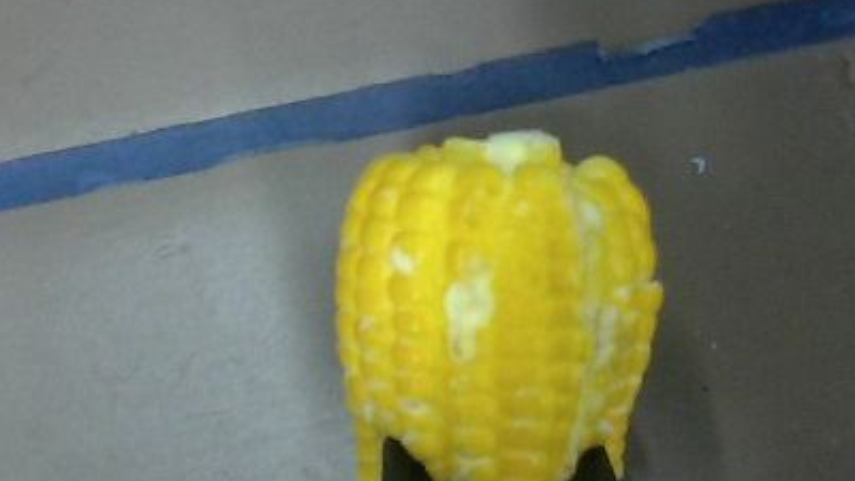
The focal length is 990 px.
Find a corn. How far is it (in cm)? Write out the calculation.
Position in the image: (501, 293)
Edges: (349, 394), (635, 394)
Apparent size = 635 − 349 = 286 px
Actual size ≈ 4.3 cm
Depth = focal length × actual size ÷ apparent size = 990 × 4.3 ÷ 286 = 14.9 cm
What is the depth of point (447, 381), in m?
0.14
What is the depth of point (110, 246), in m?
0.21
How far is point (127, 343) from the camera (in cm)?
20.6
